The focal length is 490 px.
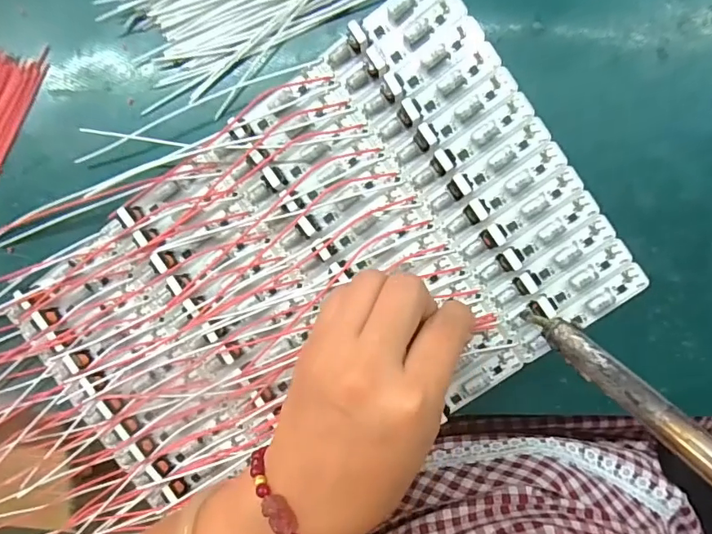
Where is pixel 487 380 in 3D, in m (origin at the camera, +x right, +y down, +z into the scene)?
(0.071, 0.062, 0.259)

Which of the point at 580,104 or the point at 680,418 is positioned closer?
the point at 680,418

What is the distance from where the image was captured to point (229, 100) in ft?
0.90

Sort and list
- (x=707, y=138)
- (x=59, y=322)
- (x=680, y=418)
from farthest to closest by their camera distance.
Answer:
(x=59, y=322), (x=707, y=138), (x=680, y=418)

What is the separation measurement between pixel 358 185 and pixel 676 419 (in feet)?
0.59

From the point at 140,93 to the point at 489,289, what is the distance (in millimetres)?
216

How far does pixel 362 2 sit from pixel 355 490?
237mm

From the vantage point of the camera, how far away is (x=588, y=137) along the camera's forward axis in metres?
0.26

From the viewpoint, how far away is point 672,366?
0.831 feet

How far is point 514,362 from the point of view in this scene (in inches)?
10.23

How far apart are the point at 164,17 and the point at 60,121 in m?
0.08

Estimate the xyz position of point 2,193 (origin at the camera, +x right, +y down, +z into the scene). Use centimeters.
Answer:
(-20.0, -4.0, 29.0)

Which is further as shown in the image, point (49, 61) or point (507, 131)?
point (49, 61)

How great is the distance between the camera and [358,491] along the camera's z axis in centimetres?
19.1

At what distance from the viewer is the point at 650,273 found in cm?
25.4

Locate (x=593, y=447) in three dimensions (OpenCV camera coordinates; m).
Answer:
(0.161, 0.122, 0.319)

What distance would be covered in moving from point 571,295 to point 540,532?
13.1cm

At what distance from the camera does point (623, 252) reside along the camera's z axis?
25.4 cm

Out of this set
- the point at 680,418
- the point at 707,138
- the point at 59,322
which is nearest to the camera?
the point at 680,418

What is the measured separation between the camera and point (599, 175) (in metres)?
0.26

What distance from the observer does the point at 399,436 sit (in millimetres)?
181

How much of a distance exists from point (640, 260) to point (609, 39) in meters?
0.11

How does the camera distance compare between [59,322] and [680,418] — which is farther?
[59,322]
